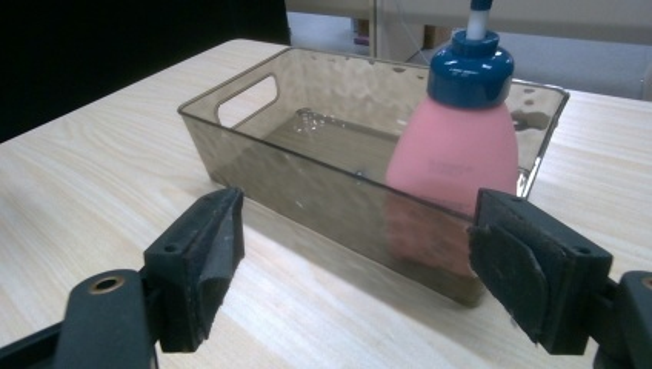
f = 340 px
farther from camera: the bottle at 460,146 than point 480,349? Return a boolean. false
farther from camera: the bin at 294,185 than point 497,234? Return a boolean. true
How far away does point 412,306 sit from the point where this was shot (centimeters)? I'd estimate 20.9 centimeters.
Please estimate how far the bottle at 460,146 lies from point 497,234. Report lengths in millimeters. Looks like 84 millimeters.
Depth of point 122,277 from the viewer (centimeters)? I'd estimate 6.4 centimeters.
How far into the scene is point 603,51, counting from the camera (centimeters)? The camera is 183.3 centimeters from point 603,51.
